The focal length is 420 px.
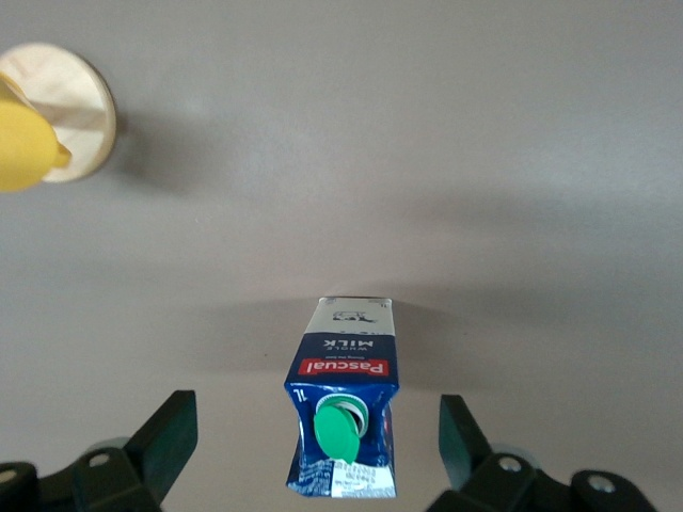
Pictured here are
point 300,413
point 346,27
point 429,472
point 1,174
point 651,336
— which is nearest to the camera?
point 300,413

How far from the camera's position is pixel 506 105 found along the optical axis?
389 mm

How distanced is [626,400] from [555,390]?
0.076 metres

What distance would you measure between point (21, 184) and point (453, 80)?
0.366 metres

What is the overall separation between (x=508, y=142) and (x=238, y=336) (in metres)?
0.341

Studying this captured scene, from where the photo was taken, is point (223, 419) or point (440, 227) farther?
point (223, 419)

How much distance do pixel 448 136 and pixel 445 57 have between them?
0.236 ft

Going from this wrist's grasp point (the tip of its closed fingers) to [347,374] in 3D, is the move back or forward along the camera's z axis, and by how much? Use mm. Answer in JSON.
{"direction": "forward", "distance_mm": 94}

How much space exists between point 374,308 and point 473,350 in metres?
0.126

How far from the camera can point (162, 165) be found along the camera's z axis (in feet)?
1.382

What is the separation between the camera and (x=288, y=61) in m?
0.394

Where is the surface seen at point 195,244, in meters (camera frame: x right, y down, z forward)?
(-0.157, -0.017, 0.435)

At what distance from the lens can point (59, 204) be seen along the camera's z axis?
1.430 feet

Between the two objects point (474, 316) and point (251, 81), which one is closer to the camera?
point (251, 81)

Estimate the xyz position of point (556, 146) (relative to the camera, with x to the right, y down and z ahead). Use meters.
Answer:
(0.203, -0.109, 0.393)

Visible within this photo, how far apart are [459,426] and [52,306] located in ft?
1.613

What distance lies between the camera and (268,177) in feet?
1.367

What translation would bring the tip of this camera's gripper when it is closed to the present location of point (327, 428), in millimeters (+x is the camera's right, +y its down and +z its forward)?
(0, 33, 71)

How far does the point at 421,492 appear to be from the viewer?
1.553 feet

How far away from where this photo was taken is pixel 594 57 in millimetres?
376

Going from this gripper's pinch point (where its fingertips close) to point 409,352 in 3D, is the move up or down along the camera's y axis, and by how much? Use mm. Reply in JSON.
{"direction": "down", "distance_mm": 36}

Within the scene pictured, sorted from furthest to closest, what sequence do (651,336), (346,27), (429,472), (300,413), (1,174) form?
(429,472) → (651,336) → (346,27) → (1,174) → (300,413)

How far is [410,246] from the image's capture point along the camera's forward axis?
42.0cm

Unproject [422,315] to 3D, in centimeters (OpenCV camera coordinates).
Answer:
(8.1, 5.7, 43.3)

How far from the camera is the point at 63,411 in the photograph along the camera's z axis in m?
0.483

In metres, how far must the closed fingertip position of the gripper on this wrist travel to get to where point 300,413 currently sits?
0.094
